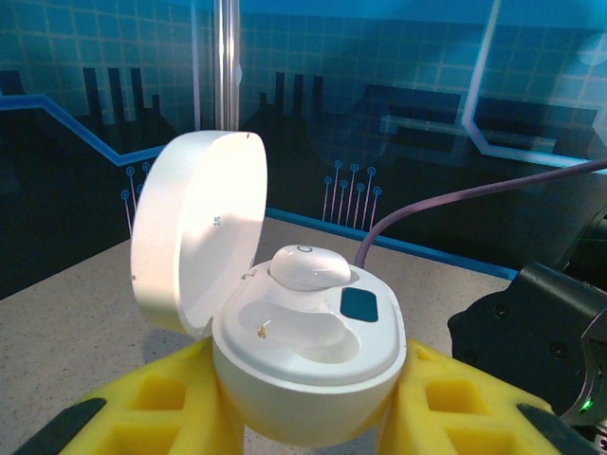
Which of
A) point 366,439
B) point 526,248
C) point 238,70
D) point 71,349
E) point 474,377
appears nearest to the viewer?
point 474,377

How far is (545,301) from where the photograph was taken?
157mm

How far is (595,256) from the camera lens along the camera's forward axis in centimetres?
20.6

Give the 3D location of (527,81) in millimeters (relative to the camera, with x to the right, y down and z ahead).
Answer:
(364, -237, 593)

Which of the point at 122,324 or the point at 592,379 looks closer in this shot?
the point at 592,379

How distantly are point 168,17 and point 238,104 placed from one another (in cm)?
22.5

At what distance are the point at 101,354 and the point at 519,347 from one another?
43.6 cm

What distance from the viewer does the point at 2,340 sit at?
17.13 inches

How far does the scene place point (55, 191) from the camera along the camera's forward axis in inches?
21.31

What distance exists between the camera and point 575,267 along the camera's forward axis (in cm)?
21.6

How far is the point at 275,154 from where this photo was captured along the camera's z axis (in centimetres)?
83.9

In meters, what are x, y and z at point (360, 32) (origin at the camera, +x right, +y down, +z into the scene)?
(0.105, -0.357, 0.673)

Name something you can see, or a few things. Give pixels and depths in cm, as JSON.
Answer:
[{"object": "open white charging case", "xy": [308, 355], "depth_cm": 6.6}, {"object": "lid", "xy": [194, 232], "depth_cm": 7.6}]

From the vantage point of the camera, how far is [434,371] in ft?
0.227

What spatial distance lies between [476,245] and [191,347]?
73.5cm

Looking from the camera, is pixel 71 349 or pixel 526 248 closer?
pixel 71 349

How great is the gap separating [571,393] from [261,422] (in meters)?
0.138

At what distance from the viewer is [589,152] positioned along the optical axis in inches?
23.29
